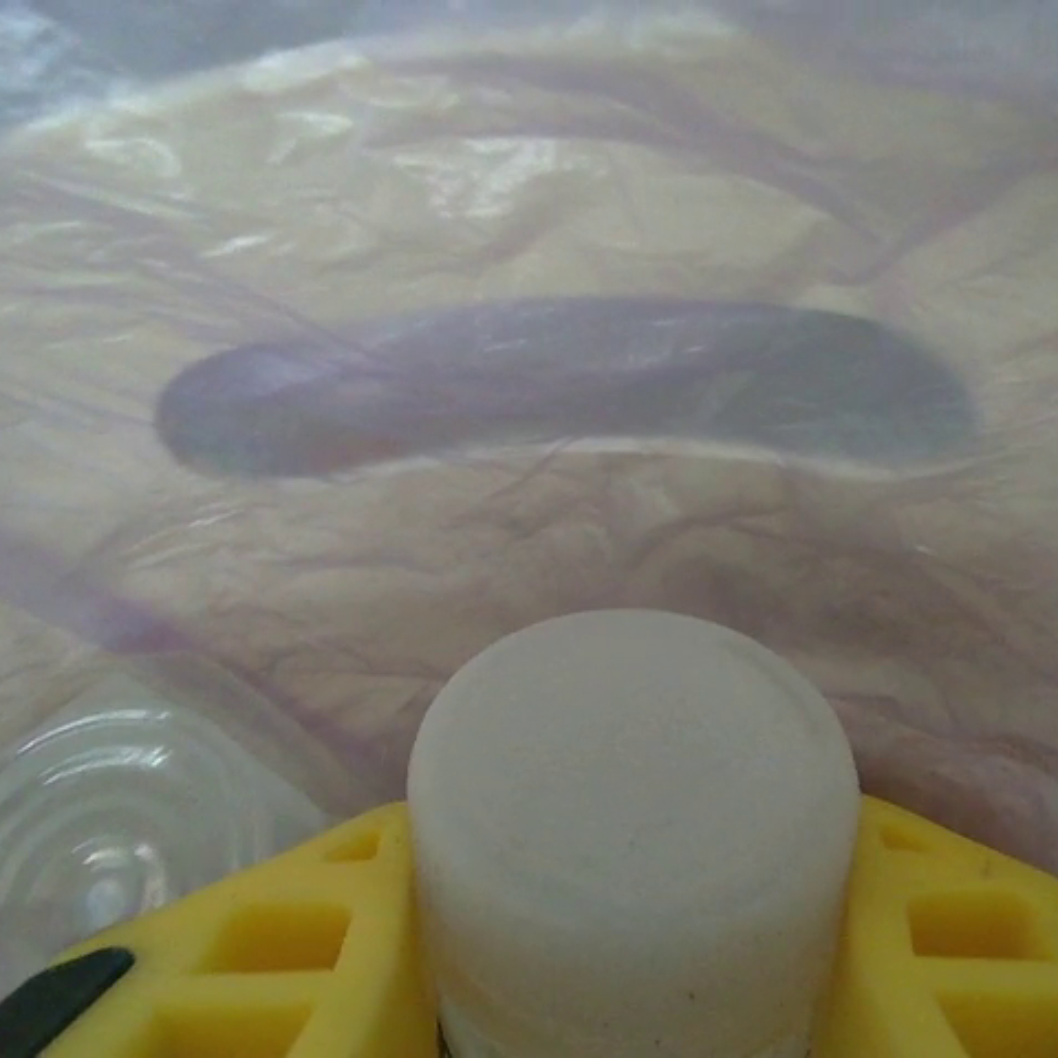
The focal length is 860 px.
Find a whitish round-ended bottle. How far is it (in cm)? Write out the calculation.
Location: (638, 787)
Edges: (415, 834), (854, 834)
Apparent size = 854 - 415 = 439 px
Physical size ≈ 3.4 cm
Distance from the camera = focal length × physical size / apparent size = 860 × 3.4 / 439 = 6.7 cm
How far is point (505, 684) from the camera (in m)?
0.075
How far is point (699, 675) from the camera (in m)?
0.076
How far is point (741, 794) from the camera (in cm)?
6.6
